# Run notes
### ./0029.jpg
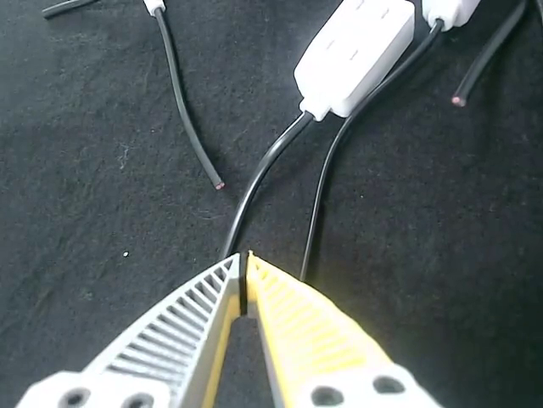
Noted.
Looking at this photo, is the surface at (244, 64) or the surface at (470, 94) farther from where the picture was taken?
The surface at (244, 64), it's more distant.
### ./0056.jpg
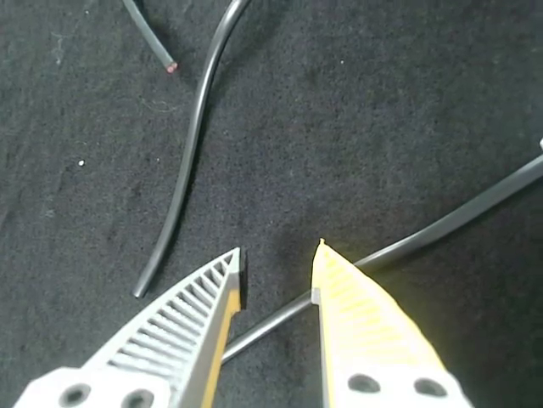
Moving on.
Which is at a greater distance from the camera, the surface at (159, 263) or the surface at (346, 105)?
The surface at (159, 263) is the more distant one.
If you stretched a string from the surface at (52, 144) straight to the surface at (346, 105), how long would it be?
Straight line: 4.9 inches.
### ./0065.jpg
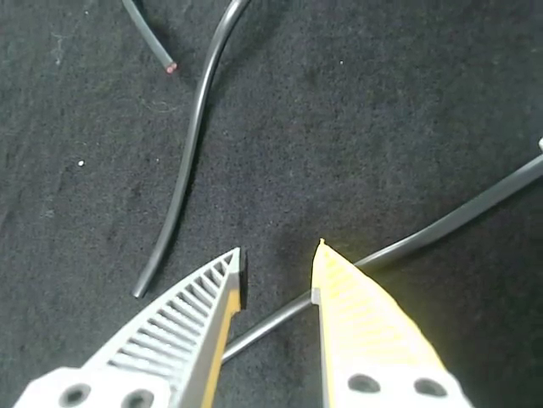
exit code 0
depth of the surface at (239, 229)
I'd estimate 5.5 inches.
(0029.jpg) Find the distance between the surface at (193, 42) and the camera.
8.1 inches.
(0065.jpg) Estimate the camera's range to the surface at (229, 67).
Maybe 5.6 inches.
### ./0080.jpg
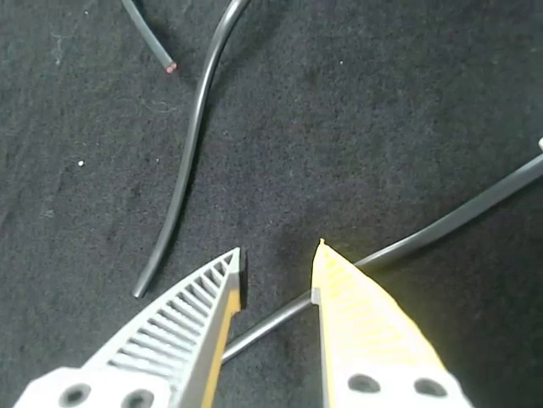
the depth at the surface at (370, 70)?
5.0 inches.
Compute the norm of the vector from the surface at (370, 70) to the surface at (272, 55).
Roughly 1.4 inches in a straight line.
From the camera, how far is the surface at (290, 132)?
Close to 5.3 inches.
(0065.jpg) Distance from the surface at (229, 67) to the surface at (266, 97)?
It's about 0.7 inches.
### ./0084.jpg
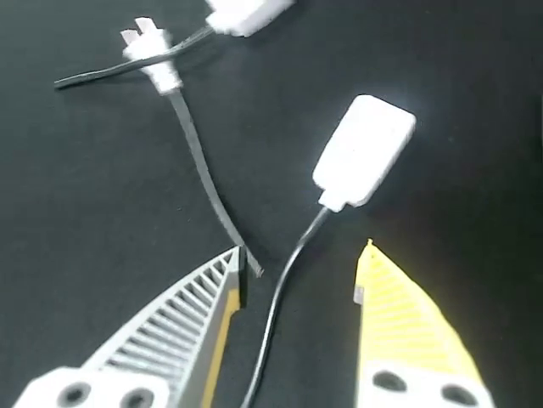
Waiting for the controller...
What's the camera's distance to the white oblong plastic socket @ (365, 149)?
The white oblong plastic socket @ (365, 149) sits about 7.2 inches away.
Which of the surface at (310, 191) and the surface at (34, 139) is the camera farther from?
The surface at (34, 139).
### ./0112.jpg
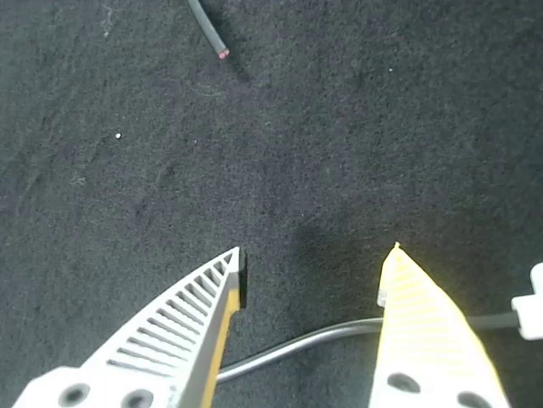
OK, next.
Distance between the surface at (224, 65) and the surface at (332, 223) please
Just about 2.9 inches.
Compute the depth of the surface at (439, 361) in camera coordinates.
Roughly 3.1 inches.
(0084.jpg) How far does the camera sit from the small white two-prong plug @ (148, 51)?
Somewhere near 10.0 inches.
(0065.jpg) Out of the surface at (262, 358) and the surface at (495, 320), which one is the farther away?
My answer is the surface at (262, 358).
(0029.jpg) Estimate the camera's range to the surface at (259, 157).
Roughly 6.9 inches from the viewpoint.
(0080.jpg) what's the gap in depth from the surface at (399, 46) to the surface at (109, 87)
Estimated 1.3 inches.
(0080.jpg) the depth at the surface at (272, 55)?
It's roughly 5.4 inches from the lens.
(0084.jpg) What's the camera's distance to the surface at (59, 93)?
Roughly 10.6 inches.
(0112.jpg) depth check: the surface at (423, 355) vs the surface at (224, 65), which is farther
Looks like the surface at (224, 65).
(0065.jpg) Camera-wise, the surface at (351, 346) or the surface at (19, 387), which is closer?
That's the surface at (351, 346).
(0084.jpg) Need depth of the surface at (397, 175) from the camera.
It's about 7.9 inches away.
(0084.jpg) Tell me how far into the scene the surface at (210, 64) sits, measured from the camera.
I'd say 9.5 inches.
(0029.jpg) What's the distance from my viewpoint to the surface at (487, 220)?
Around 5.5 inches.
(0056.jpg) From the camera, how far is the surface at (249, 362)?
5.4 inches from the camera.
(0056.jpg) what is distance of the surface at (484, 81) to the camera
Looks like 4.6 inches.
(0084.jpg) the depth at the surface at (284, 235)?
It's roughly 8.3 inches from the lens.
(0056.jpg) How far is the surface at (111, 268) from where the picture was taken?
Approximately 6.2 inches.
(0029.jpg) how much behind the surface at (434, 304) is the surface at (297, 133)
Just about 1.0 inches.
